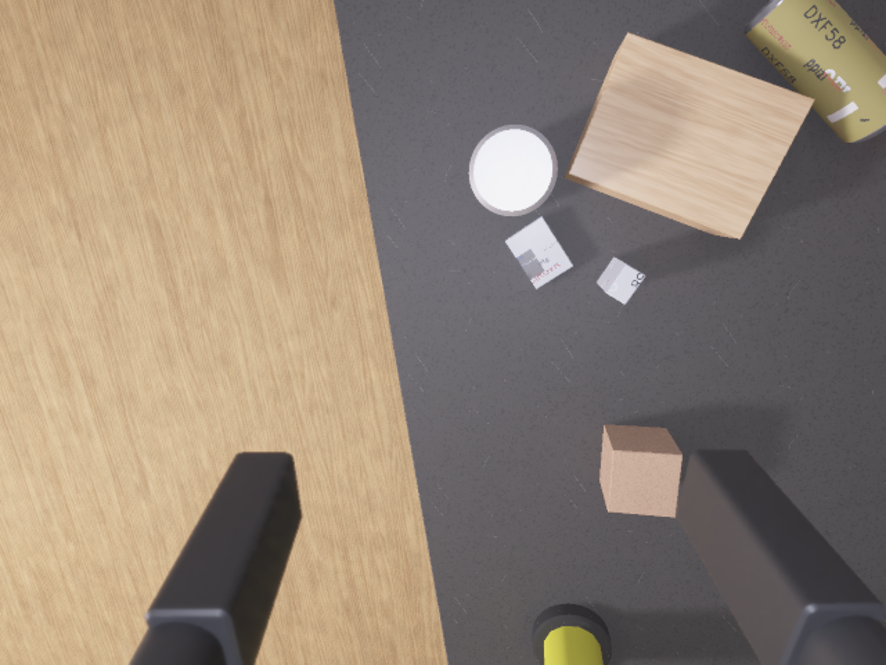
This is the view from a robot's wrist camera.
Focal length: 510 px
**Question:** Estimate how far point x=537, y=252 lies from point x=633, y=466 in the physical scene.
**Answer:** 8.7 in

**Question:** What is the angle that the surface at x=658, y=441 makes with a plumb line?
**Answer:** 0 degrees

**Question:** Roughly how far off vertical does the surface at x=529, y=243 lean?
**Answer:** 90 degrees

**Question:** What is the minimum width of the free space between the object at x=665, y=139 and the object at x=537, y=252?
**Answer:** 1.6 in

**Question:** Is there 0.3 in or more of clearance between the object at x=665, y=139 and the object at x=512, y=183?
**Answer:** yes

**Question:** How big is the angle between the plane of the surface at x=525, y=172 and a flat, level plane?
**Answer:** 0 degrees

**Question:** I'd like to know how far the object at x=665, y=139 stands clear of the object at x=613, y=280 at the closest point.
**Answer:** 2.0 in

